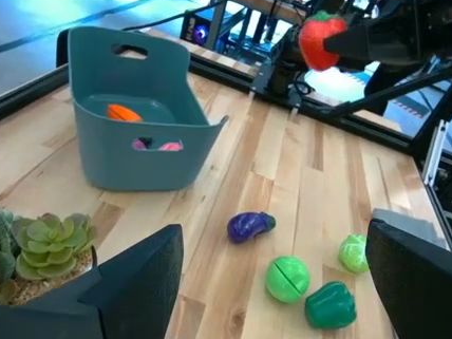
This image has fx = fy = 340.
Tapping the dark green toy pepper near (330, 302) on its right side as the camera sees it: will that move the dark green toy pepper near (330, 302) away from the purple eggplant toy near (250, 223)? Answer: No.
Rotate this image 180 degrees: would the purple eggplant toy near (250, 223) then appear higher than the round lime-green toy near (287, 275)? Answer: No.
Would the dark green toy pepper near (330, 302) be in the half of this photo touching the neighbouring image if the neighbour went on the left? Answer: No.
